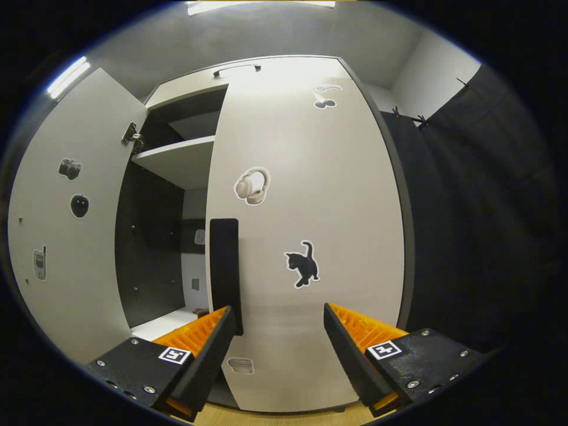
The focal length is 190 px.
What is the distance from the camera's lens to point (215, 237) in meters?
0.195

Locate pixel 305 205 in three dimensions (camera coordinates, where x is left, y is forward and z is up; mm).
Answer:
(-26, 225, 10)

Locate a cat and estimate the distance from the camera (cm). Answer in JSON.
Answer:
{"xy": [303, 263], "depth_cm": 21.1}

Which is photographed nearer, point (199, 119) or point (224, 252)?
point (224, 252)

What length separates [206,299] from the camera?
0.515m

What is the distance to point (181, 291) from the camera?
0.506 metres

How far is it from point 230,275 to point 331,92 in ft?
1.192

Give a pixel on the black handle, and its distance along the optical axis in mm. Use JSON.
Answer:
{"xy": [225, 272], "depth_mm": 186}

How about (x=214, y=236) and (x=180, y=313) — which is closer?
(x=214, y=236)

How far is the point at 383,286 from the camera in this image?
0.200 metres

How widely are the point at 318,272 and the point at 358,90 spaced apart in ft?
1.201

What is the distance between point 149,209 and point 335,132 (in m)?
0.459

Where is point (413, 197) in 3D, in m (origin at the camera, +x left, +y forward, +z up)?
(-0.523, 0.622, 0.072)

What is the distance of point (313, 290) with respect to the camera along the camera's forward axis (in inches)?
8.02

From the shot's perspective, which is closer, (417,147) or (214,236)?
(214,236)

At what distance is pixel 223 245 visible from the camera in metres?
0.193

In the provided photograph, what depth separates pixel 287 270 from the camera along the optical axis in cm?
21.0

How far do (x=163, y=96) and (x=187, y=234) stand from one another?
1.583 feet

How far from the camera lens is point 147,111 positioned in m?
0.301
